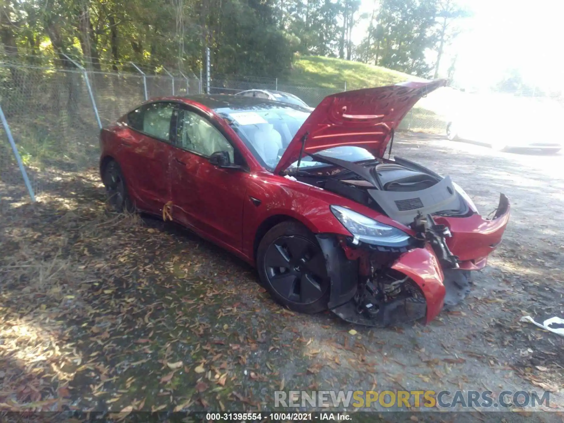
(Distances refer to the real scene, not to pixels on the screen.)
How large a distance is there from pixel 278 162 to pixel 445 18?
151 ft

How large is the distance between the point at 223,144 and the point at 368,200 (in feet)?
4.97

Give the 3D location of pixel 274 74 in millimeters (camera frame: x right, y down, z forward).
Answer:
(-387, -7372, 20828)

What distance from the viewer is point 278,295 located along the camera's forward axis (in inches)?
128

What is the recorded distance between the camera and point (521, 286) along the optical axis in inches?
151

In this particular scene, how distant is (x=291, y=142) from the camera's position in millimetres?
3223

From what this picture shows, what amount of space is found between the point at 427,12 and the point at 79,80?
141ft

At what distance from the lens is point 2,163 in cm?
620

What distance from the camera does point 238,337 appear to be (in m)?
2.93

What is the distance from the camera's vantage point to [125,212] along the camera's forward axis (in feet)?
16.4

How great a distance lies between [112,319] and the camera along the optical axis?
3074mm

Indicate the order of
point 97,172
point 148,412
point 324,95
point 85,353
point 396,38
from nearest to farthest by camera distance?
point 148,412 → point 85,353 → point 97,172 → point 324,95 → point 396,38

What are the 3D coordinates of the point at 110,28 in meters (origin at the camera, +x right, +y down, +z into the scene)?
(-5.91, -6.31, 13.34)

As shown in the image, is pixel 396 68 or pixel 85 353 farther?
pixel 396 68

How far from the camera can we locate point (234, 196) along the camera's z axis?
353cm

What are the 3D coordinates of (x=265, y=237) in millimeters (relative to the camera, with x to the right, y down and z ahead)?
(-138, 218, 3289)

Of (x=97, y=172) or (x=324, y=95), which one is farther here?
(x=324, y=95)

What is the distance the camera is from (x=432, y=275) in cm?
264

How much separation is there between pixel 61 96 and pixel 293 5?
2356 cm

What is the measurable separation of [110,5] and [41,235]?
1079 cm

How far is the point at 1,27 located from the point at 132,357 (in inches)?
375

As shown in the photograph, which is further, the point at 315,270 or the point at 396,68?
the point at 396,68

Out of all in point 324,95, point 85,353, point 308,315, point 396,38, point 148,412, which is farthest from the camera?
point 396,38
